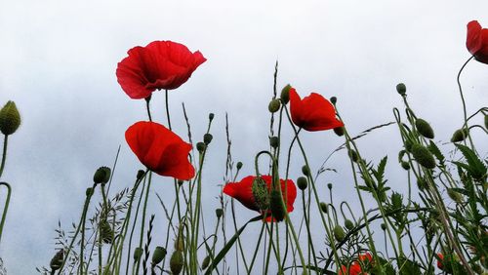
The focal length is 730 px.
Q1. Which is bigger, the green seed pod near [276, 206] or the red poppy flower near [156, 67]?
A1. The red poppy flower

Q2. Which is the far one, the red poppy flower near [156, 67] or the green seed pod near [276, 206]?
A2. The red poppy flower

